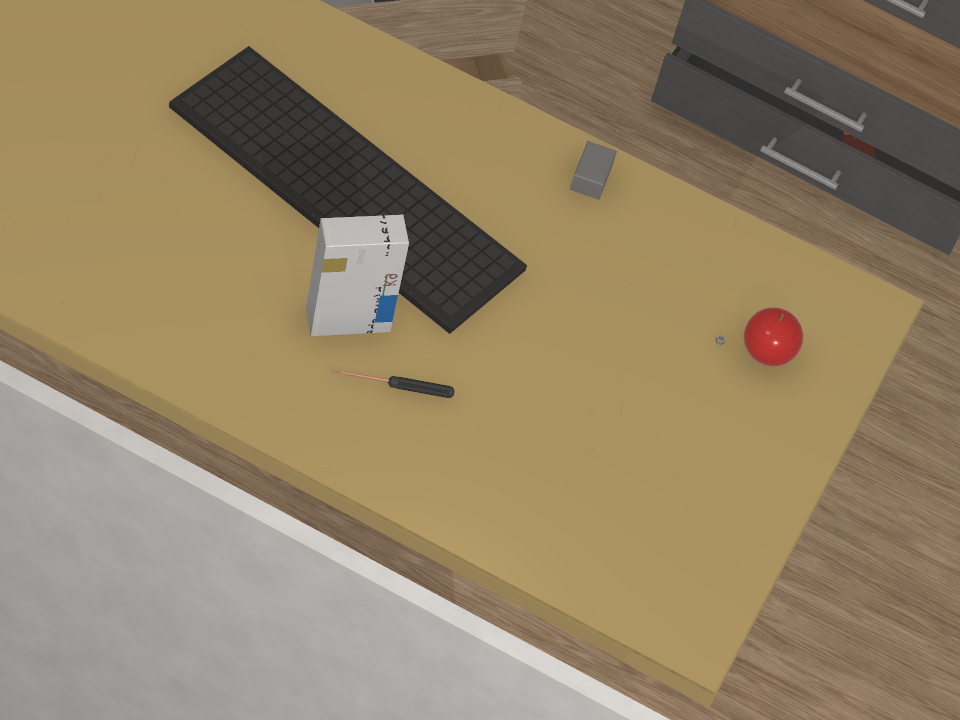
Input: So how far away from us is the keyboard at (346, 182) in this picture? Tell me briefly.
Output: Looks like 9.3 feet.
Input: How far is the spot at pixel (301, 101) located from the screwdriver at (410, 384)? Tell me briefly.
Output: Best guess: 1.3 feet.
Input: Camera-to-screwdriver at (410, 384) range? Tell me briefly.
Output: Approximately 8.8 feet.
